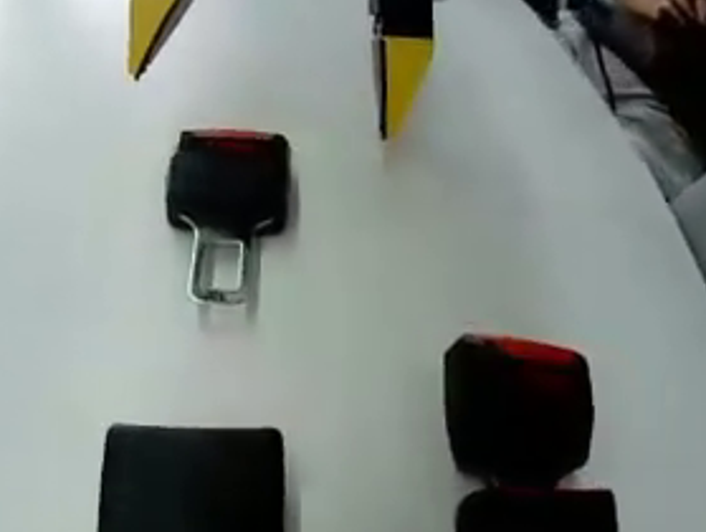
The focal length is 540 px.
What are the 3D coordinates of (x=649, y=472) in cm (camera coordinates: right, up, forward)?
(13.3, -7.5, 19.4)

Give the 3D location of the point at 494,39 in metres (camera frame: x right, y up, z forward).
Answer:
(0.125, 0.190, 0.407)

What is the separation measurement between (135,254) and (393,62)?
135mm

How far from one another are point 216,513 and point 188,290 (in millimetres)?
96

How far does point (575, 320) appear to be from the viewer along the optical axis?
0.232 m

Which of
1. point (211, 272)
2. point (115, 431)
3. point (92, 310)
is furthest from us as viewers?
point (211, 272)

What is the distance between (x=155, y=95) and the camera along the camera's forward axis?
0.272 meters

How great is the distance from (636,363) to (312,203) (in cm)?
16.7

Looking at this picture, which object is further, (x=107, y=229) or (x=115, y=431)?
(x=107, y=229)

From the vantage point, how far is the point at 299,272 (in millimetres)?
211

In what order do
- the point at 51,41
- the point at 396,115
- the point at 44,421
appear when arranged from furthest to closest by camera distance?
the point at 51,41 → the point at 396,115 → the point at 44,421

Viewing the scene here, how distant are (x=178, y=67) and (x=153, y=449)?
243 mm

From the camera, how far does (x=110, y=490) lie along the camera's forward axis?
0.377 feet

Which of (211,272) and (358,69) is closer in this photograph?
(211,272)

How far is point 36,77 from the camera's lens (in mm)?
274

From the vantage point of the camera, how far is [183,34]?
32.2cm

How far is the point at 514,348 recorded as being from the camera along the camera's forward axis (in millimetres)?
176

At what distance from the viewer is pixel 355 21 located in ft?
1.214

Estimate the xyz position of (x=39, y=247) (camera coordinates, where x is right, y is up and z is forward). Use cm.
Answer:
(-12.7, 1.3, 19.5)

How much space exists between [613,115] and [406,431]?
335 millimetres

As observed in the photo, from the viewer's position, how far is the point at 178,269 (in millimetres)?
200

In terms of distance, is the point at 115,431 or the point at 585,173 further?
the point at 585,173
